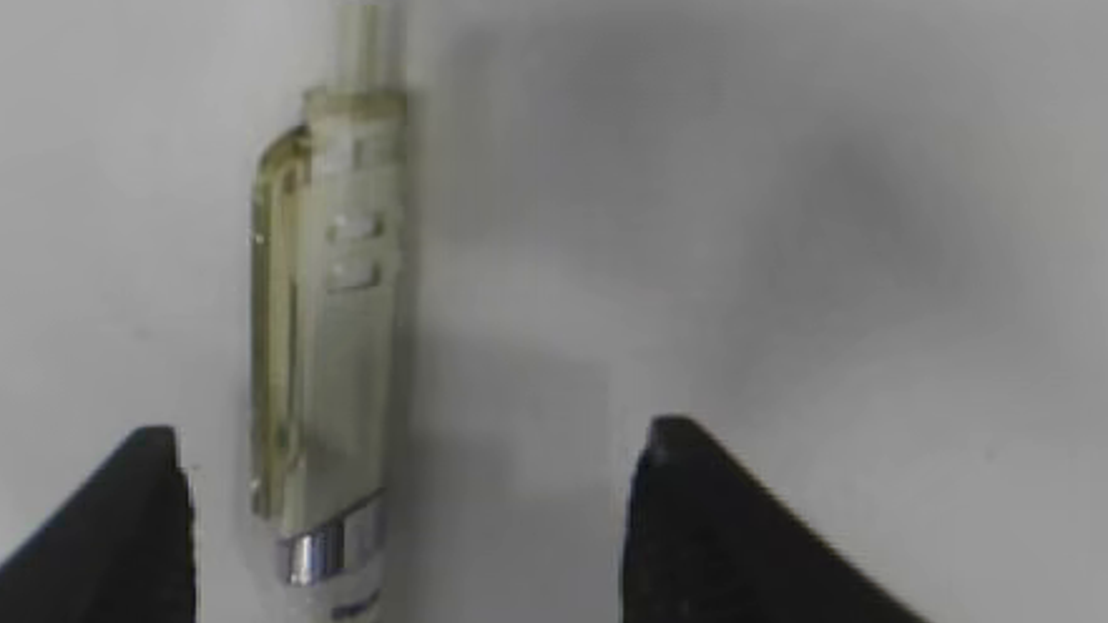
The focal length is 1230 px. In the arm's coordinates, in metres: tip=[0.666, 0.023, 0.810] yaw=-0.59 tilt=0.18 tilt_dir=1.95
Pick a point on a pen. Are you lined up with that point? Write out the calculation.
Pen: pixel (330, 471)
Going straight down, the gripper lands at: (417, 386)
Error right in the image: about -0.008 m
Error up in the image: about -0.006 m
Image right, in the arm's axes = (cos(yaw), sin(yaw)) = (cos(-0.59), sin(-0.59)) = (0.831, -0.556)
Image up, in the arm's axes = (-sin(yaw), cos(yaw)) = (0.556, 0.831)
Move = error right * image right + error up * image up = -0.008 * (0.831, -0.556) + (-0.006) * (0.556, 0.831) = (-0.010, -0.001) m
Target = tip + move = (0.666, 0.023) + (-0.010, -0.001) = (0.656, 0.022) m
Length of the move = sqrt((-0.010)^2 + (-0.001)^2) = 0.010 m
Lined up (within 0.02 m)? 0.010 < 0.02, so yes
